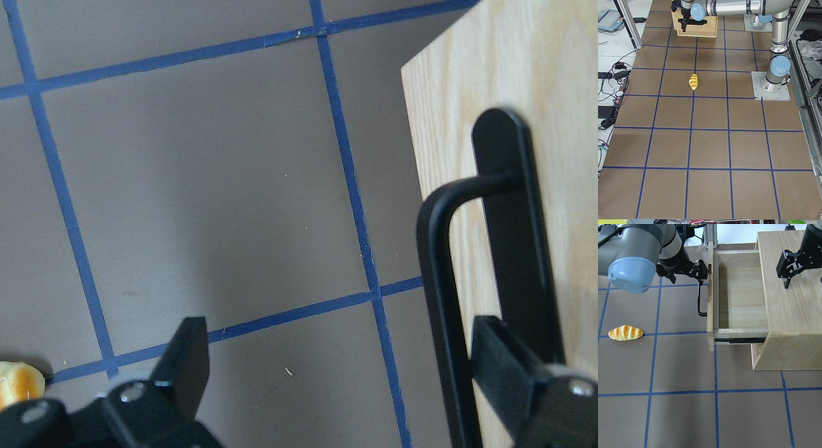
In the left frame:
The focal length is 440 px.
**At what distance from the camera does the black bar handle at (436, 308) appear?**
The depth is 0.144 m.

**Pixel (395, 50) is how far from the camera?**
0.369 m, roughly.

**distance from camera to pixel (132, 303)?**
Roughly 0.363 m.

**Please give distance of pixel (422, 293) from the black bar handle at (436, 308).**
0.256 m

**Estimate the distance from the camera to pixel (577, 201).**
Depth: 0.154 m.

**depth of pixel (443, 165)**
That's 0.240 m.

**depth from camera for pixel (422, 293)**
Close to 0.390 m.

**Is the distance from the camera to pixel (581, 225) smaller than the distance from the camera to pixel (536, 387)? Reply YES or NO.**
NO

